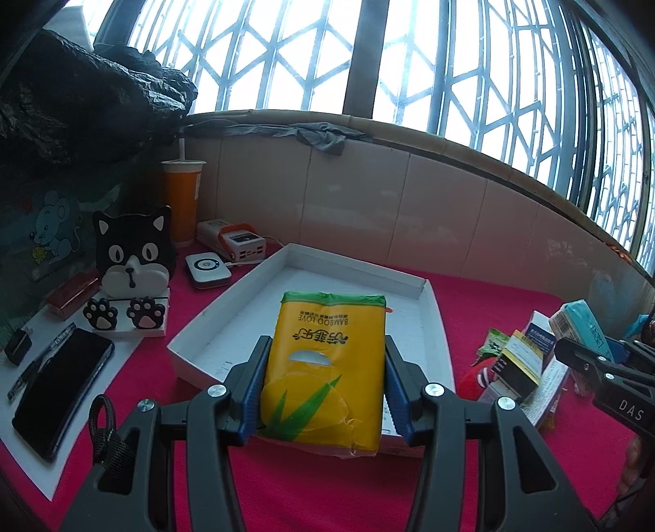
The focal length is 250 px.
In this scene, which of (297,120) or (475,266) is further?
(475,266)

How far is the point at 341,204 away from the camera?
0.494 meters

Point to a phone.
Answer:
(62, 389)

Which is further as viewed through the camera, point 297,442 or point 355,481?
point 355,481

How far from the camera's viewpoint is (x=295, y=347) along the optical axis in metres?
0.101

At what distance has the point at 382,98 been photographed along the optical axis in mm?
576

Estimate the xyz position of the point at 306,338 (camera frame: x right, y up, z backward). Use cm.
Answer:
(-0.8, -2.6, -10.3)

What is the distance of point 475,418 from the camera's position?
6.2cm

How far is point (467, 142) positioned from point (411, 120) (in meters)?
0.204

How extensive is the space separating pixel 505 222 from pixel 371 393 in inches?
23.78

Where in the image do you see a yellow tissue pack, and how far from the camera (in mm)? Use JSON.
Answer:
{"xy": [326, 368], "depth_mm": 93}

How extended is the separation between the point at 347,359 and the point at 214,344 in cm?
20.0

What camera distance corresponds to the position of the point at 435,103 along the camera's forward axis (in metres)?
0.519

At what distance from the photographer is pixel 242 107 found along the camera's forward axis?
0.596 m

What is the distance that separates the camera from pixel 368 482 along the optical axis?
140 millimetres

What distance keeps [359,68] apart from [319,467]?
2.437ft

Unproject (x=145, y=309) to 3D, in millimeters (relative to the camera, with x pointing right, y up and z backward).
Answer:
(-188, -35, -214)

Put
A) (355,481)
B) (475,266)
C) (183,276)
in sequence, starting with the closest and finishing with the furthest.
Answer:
(355,481) → (183,276) → (475,266)

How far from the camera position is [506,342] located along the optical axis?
1.006ft
